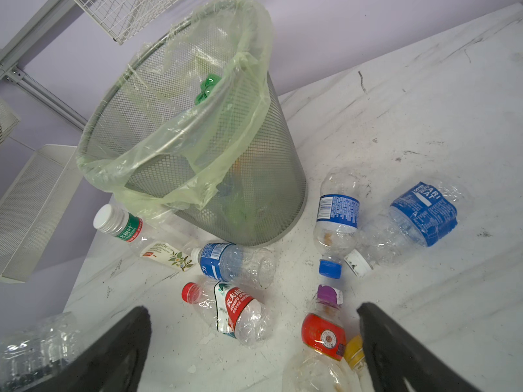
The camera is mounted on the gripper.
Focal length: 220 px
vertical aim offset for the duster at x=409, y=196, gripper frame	no duster visible
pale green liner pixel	x=249, y=101
